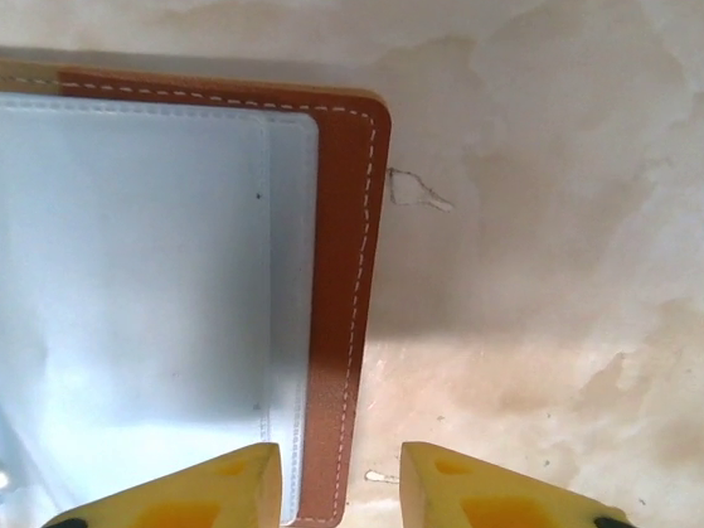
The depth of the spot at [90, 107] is 87mm.
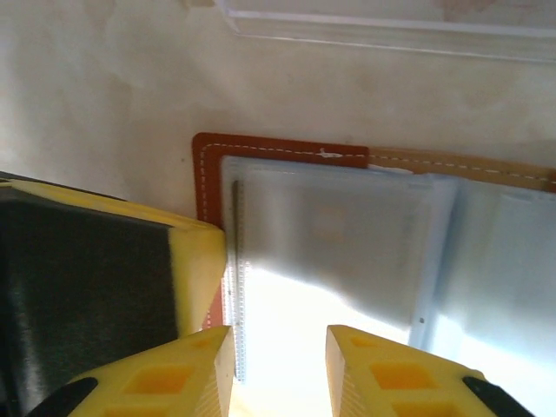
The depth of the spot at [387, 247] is 97mm.
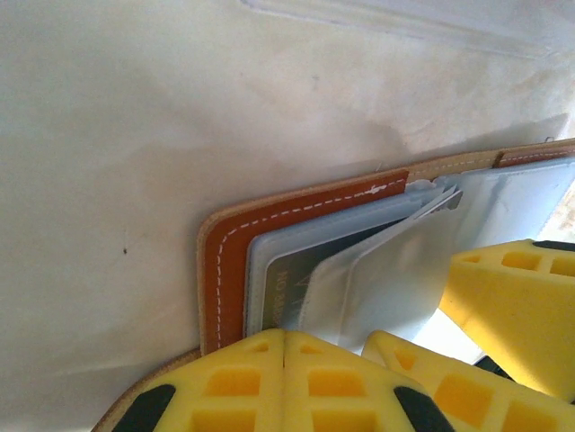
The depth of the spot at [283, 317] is 88mm.
